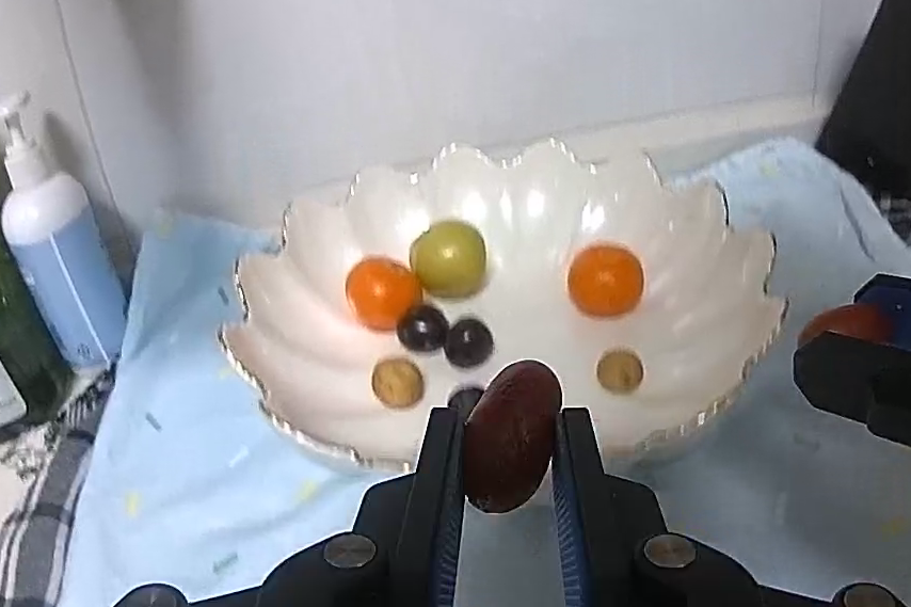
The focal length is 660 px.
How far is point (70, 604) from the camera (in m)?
0.22
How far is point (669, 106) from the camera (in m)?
0.51
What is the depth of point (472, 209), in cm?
43.9
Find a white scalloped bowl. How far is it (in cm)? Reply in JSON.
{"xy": [687, 219], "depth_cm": 38.1}
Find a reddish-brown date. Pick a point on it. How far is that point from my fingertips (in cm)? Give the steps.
Where the fingertips would meet: at (506, 430), depth ≈ 13.1 cm
Reddish-brown date: at (511, 437), depth ≈ 11.6 cm
Ahead = object depth − fingertip depth = 11.6 − 13.1 = -1.5 cm
Right of the fingertips ≈ 0.1 cm
Down from the fingertips ≈ -0.2 cm
Straight-line distance = √(ahead² + right² + down²) = √((-1.5)² + 0.1² + (-0.2)²) = 1.5 cm
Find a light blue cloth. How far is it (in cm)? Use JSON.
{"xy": [218, 475], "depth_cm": 29.6}
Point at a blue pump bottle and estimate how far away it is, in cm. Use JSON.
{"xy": [63, 240], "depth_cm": 31.5}
